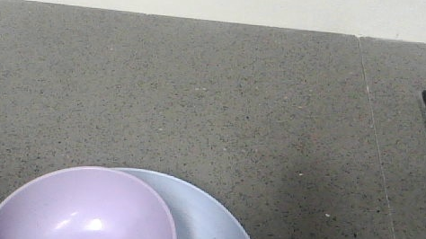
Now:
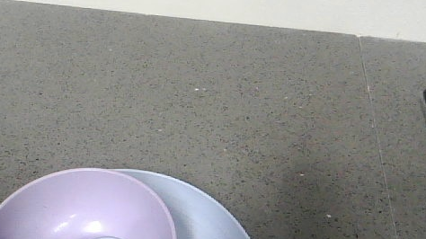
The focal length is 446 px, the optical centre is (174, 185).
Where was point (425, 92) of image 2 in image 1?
[424, 92]
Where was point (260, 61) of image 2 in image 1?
[260, 61]
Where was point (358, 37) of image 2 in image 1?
[357, 37]
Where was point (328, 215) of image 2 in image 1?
[326, 214]
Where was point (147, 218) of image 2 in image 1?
[148, 217]
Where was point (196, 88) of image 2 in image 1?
[196, 88]
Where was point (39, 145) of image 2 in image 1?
[40, 143]
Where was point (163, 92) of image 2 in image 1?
[163, 92]
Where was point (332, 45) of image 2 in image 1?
[332, 45]
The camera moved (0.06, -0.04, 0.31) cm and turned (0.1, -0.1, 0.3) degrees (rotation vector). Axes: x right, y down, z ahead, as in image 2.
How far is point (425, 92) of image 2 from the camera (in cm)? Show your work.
Match in image 1: (424, 92)
Lens distortion: small
With the camera's turn undone = (424, 92) rotated by (-0.1, 0.1, -0.3) degrees = (424, 91)
Disparity in x = 424 - 425 = -1 px, too small to triangulate
Depth ≈ 49.4 cm
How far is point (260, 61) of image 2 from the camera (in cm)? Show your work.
Match in image 1: (260, 61)
Lens distortion: small
With the camera's turn undone = (260, 61) rotated by (-0.1, 0.1, -0.3) degrees = (260, 61)
Disparity in x = 260 - 260 = 0 px, too small to triangulate
Depth ≈ 52.9 cm
